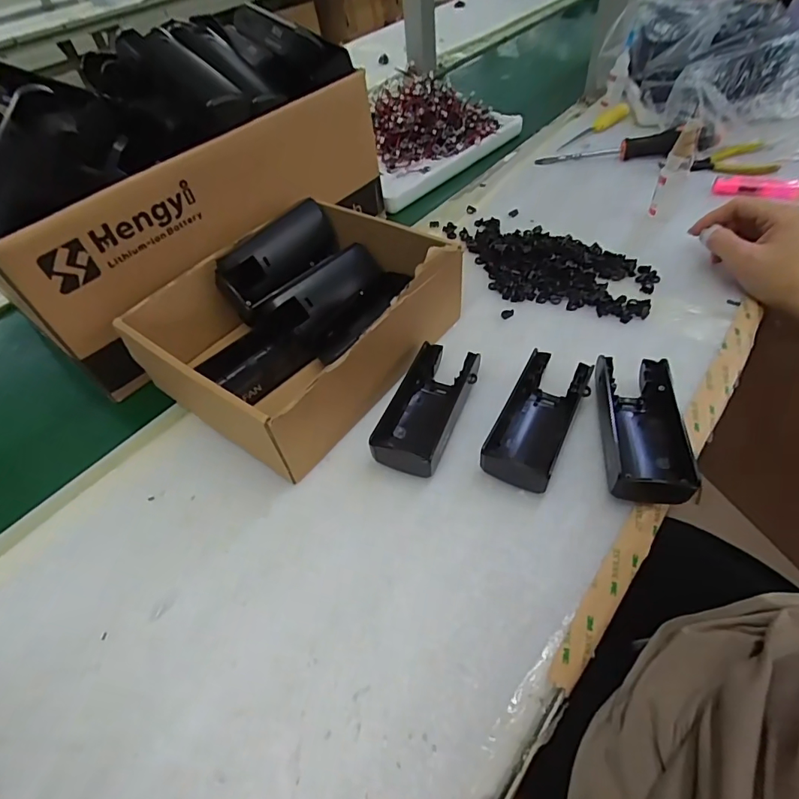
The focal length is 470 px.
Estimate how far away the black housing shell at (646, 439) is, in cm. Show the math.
Opposite edges: (643, 359), (664, 504)
True size ≈ 9.6 cm
Size in the image = √((664 − 643)² + (504 − 359)²) = 147 px
Distance = focal length × true size / size in the image = 470 × 9.6 / 147 = 30.7 cm
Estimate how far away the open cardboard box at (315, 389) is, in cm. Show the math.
Opposite edges: (400, 224), (204, 423)
True size ≈ 22.3 cm
Size in the image = √((400 − 204)² + (423 − 224)²) = 279 px
Distance = focal length × true size / size in the image = 470 × 22.3 / 279 = 37.6 cm
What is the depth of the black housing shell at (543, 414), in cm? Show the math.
Opposite edges: (580, 363), (522, 489)
True size ≈ 9.6 cm
Size in the image = √((580 − 522)² + (489 − 363)²) = 139 px
Distance = focal length × true size / size in the image = 470 × 9.6 / 139 = 32.5 cm
